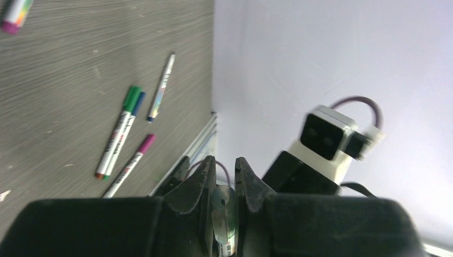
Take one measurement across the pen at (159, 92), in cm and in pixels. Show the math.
Physical size: about 13.1 cm
Edges: (150, 122), (173, 53)
Size in pixels = sqrt((173 - 150)^2 + (122 - 53)^2) = 73 px
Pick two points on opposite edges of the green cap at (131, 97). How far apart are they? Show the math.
Physical size: about 3.7 cm
Edges: (126, 110), (136, 87)
Size in pixels = sqrt((136 - 126)^2 + (110 - 87)^2) = 25 px
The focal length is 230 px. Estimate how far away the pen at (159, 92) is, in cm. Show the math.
Depth = focal length * physical size / size in pixels = 230 * 13.1 / 73 = 41.3 cm
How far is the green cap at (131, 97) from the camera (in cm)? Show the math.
Depth = focal length * physical size / size in pixels = 230 * 3.7 / 25 = 34.0 cm
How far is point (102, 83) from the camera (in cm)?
28.4
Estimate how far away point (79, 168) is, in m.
0.281
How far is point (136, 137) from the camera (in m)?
0.375
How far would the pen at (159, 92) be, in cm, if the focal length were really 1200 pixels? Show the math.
Depth = focal length * physical size / size in pixels = 1200 * 13.1 / 73 = 215.3 cm
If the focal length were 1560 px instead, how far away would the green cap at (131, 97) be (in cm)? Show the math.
Depth = focal length * physical size / size in pixels = 1560 * 3.7 / 25 = 230.9 cm
